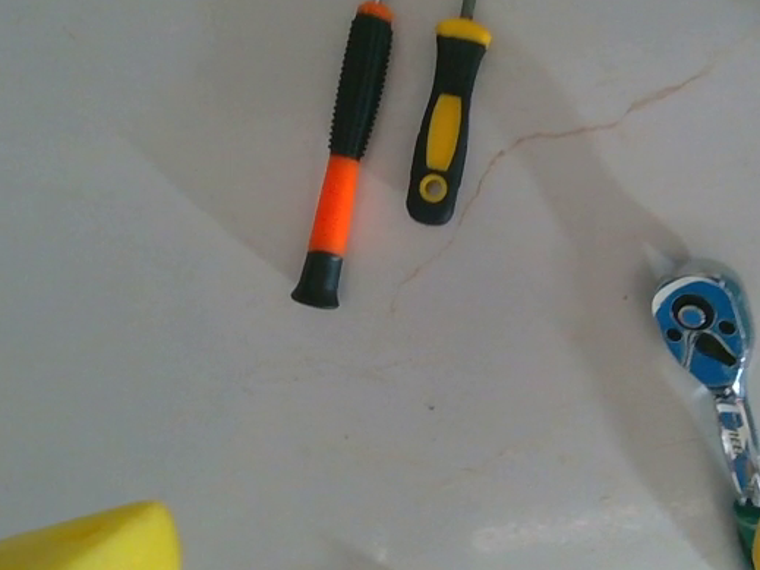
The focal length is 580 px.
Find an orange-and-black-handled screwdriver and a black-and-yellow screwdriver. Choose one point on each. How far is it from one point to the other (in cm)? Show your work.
Orange-and-black-handled screwdriver: pixel (372, 32), depth: about 17.1 cm
Black-and-yellow screwdriver: pixel (463, 43), depth: about 17.1 cm
Gap in the image plane: about 2.7 cm
Depth gap = 17.1 - 17.1 = 0.0 cm
Distance = sqrt(gap in the image plane^2 + depth gap^2) = sqrt(2.7^2 + 0.0^2) = 2.7 cm
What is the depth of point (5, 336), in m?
0.205
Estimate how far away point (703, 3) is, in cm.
17.7
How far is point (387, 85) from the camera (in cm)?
18.4
